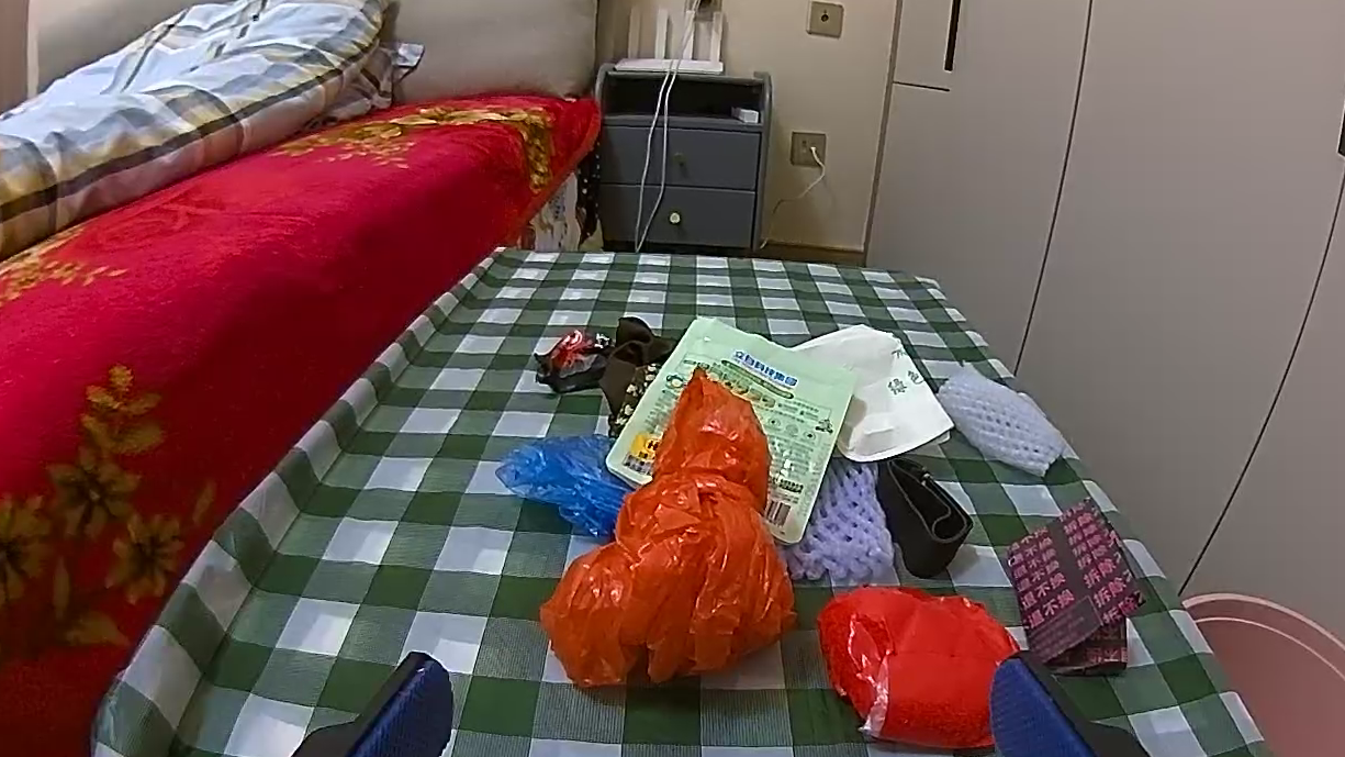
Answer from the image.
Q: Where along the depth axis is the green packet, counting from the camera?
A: About 0.351 meters
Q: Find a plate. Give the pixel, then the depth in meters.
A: Plate not found
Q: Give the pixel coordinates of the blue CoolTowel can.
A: Blue CoolTowel can not visible
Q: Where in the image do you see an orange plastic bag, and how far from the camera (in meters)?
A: (680,564), 0.215 meters
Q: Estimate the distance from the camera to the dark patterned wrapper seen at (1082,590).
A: About 0.261 meters
